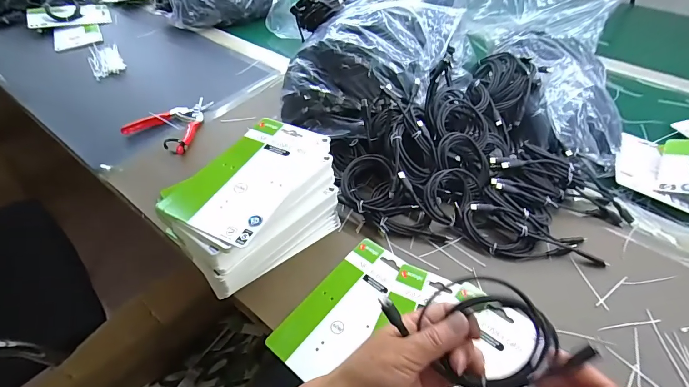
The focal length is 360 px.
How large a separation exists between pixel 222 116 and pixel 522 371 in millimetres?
596

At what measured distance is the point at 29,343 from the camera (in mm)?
642

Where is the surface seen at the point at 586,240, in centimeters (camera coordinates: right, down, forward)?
(31.4, 6.2, 46.7)

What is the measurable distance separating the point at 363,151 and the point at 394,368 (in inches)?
13.65

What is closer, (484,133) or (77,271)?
(484,133)

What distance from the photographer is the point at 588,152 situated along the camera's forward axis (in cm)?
55.0

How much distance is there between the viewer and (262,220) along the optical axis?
35.8 centimetres

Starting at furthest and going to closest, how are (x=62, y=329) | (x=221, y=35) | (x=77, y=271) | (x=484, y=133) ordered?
(x=221, y=35) → (x=77, y=271) → (x=62, y=329) → (x=484, y=133)

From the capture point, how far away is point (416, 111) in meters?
0.54

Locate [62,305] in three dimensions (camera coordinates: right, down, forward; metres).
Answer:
(-0.578, 0.229, 0.739)

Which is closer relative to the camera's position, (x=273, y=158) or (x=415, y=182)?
(x=273, y=158)

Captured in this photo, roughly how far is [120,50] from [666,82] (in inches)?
46.74

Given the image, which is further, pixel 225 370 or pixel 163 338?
pixel 163 338

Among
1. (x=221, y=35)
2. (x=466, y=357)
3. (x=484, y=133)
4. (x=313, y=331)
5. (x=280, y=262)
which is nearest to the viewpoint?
(x=466, y=357)

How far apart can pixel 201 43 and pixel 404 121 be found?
64.3 centimetres

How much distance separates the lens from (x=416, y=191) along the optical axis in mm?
475

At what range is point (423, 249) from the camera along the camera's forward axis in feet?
1.53

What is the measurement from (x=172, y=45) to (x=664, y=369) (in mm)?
1038

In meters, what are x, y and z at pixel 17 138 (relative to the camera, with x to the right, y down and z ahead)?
(-1.331, -0.223, 1.465)

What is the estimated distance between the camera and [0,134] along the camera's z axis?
1.43 m

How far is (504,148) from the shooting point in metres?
0.56

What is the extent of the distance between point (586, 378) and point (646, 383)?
0.517 feet

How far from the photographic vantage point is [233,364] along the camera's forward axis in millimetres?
841
